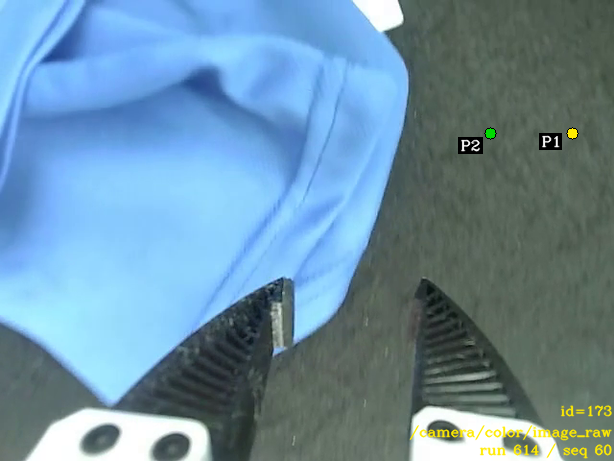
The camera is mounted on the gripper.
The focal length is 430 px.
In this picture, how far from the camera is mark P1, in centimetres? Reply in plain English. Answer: In camera coordinates, mark P1 has a depth of 16.3 cm.
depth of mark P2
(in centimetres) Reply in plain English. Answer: The distance from the camera to mark P2 is 16.0 cm.
